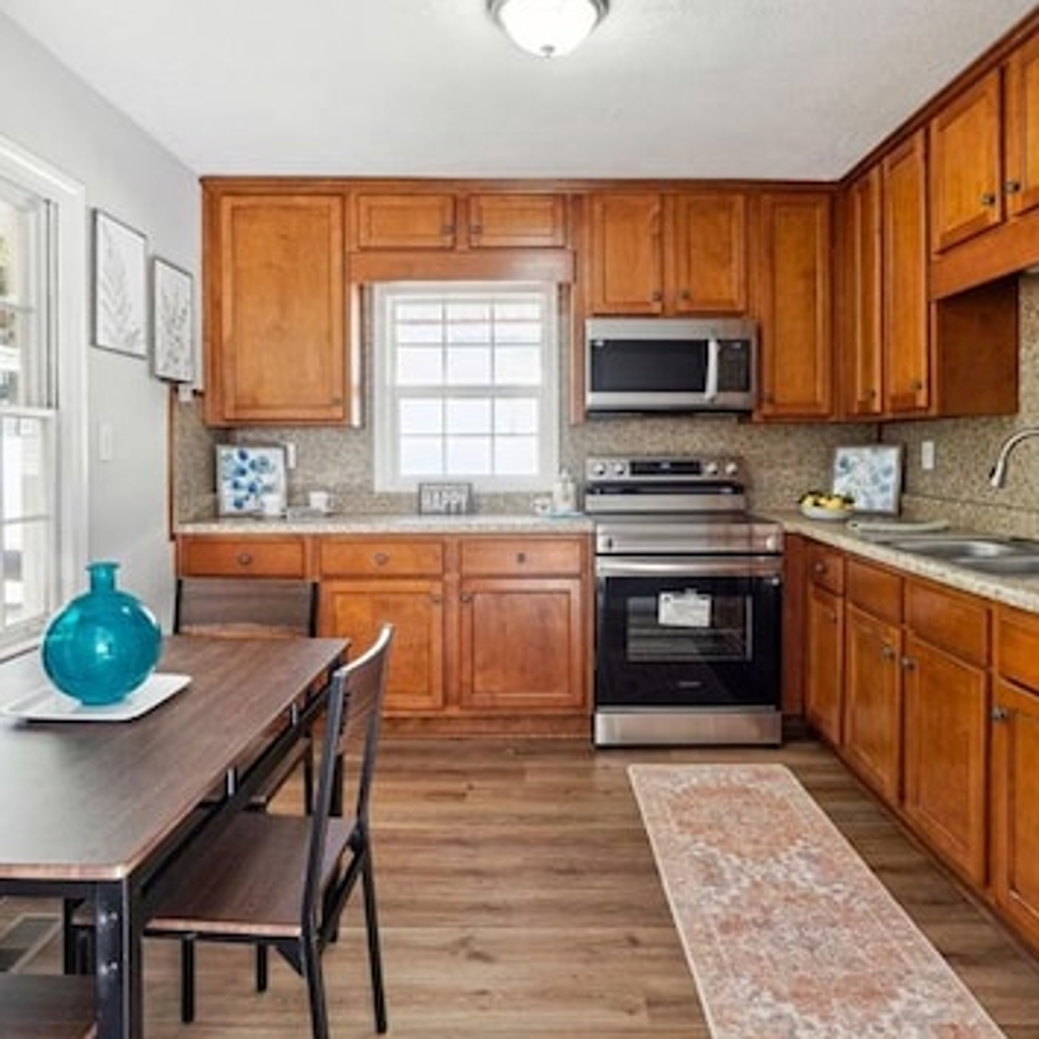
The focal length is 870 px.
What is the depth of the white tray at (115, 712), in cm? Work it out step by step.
Edges: (7, 715), (187, 687)
Real size ~ 34.0 cm
Apparent size = sqrt((187 - 7)**2 + (715 - 687)**2) = 182 px
Distance from the camera = focal length * real size / apparent size = 870 * 34.0 / 182 = 162.5 cm
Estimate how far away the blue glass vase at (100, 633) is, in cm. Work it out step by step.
Edges: (135, 595), (66, 697)
Real size ~ 22.3 cm
Apparent size = sqrt((135 - 66)**2 + (697 - 595)**2) = 123 px
Distance from the camera = focal length * real size / apparent size = 870 * 22.3 / 123 = 157.7 cm
